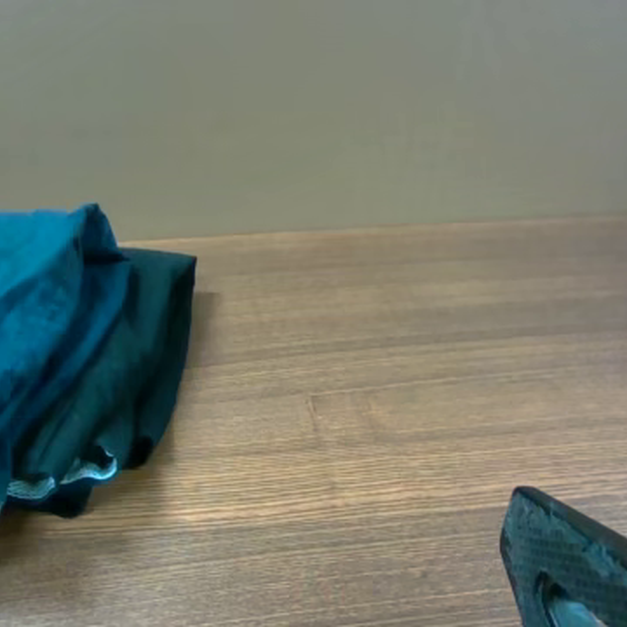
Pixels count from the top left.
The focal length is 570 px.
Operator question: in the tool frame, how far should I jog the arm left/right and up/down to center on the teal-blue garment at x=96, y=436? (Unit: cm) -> left 6.9 centimeters; down 10.7 centimeters
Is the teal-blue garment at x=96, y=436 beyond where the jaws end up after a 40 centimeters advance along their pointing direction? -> no
